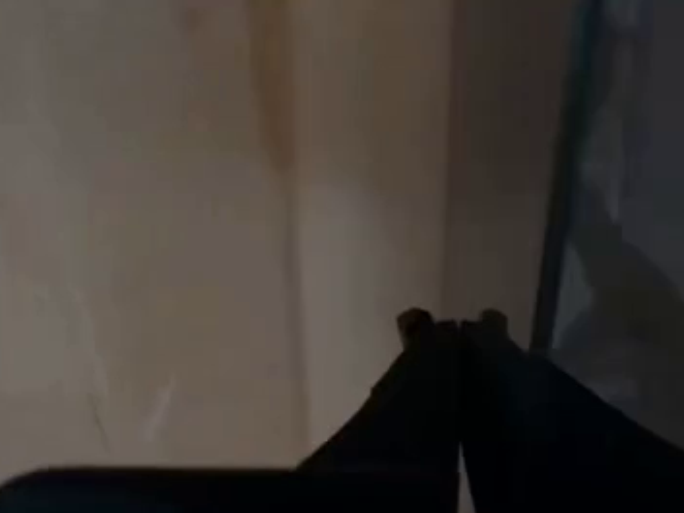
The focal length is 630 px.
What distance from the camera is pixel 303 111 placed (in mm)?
123

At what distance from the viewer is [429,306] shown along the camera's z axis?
148 millimetres

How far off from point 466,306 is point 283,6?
3.07 inches

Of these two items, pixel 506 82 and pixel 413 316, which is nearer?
pixel 506 82

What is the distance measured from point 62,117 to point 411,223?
0.071 m

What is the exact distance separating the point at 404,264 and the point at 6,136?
0.082 meters

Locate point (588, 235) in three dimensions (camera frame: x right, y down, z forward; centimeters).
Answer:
(5.7, -0.5, 14.1)

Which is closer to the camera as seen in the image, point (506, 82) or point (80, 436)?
point (506, 82)

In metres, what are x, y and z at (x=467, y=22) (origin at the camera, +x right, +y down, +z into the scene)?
(0.024, -0.045, 0.116)

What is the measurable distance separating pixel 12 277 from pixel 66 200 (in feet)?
0.074

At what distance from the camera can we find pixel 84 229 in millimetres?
133

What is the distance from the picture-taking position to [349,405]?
0.163 m

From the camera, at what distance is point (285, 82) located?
0.120 metres

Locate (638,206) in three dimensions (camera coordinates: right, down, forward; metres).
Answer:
(0.068, -0.012, 0.137)

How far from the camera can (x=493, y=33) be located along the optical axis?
0.117 m

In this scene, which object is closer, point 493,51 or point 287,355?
point 493,51

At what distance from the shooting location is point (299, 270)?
0.142 m

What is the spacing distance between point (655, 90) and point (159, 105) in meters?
0.100

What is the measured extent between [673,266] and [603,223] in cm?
2.4

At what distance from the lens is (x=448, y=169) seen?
0.131 metres

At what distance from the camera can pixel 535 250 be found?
0.142m
